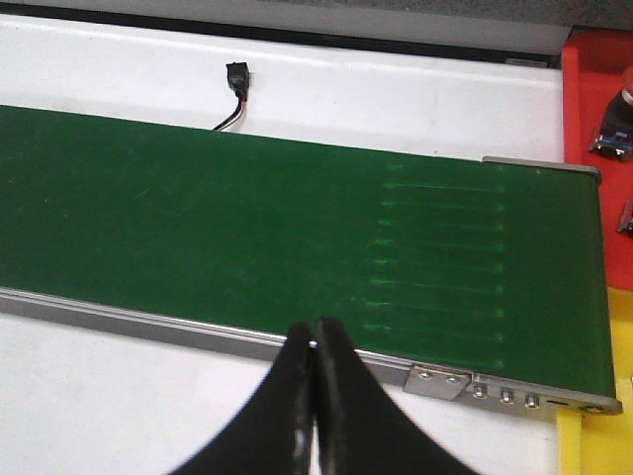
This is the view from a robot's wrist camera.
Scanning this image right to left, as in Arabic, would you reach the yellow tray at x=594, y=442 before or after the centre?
before
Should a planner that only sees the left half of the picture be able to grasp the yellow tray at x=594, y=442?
no
